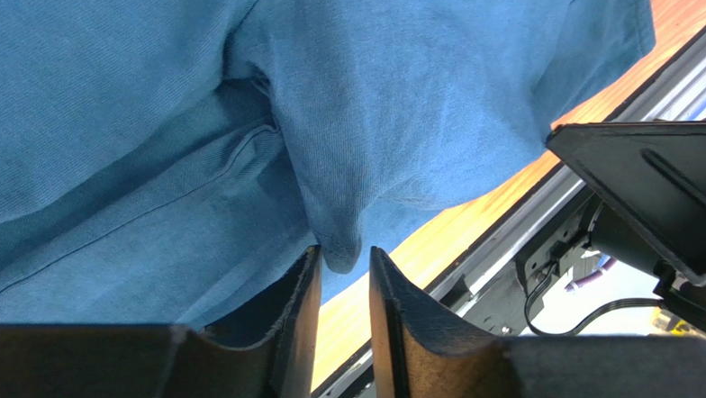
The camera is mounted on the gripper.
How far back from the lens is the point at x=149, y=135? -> 12.2 cm
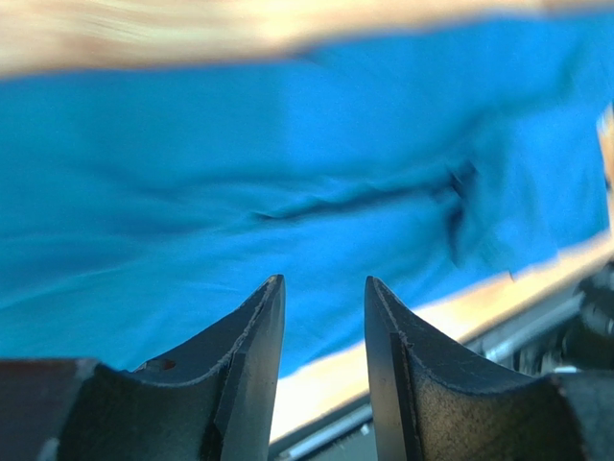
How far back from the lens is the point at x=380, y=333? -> 9.8 cm
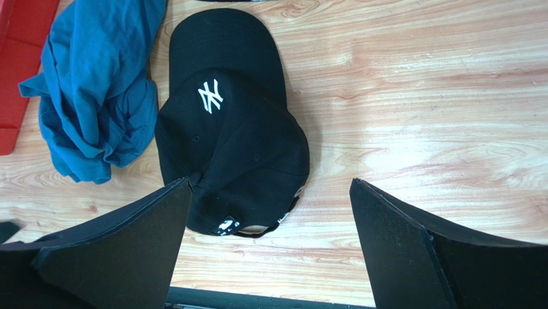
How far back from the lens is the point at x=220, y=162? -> 25.8 cm
